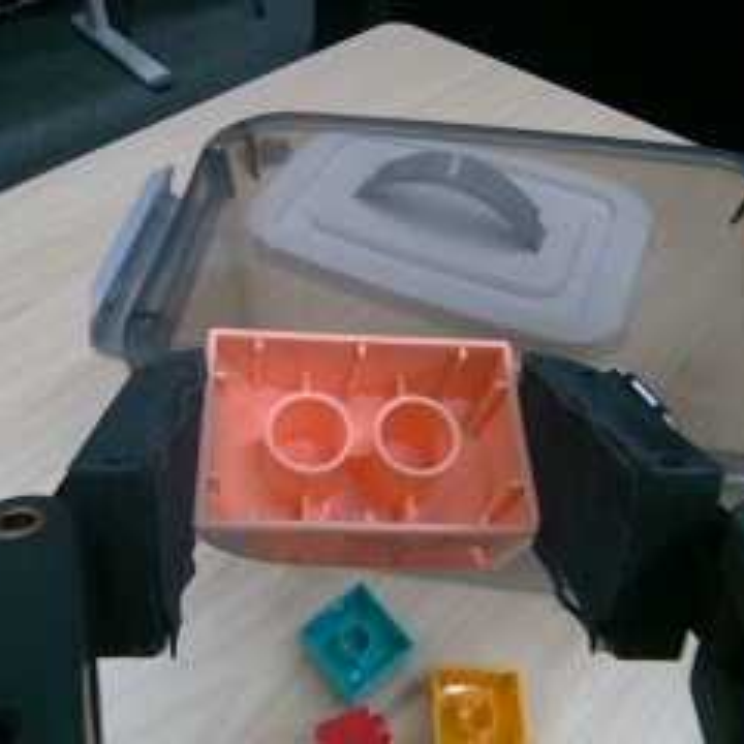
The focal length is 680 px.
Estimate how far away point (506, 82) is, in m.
0.572
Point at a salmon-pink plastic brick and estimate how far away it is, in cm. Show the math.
Pixel: (364, 472)
Edge pixels: (363, 566), (372, 337)
Size in pixels = √((372 − 363)² + (566 − 337)²) = 229 px
Real size ≈ 3.4 cm
Distance = focal length × real size ÷ size in pixels = 680 × 3.4 ÷ 229 = 10.1 cm
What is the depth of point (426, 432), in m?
0.105
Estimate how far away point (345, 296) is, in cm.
40.5
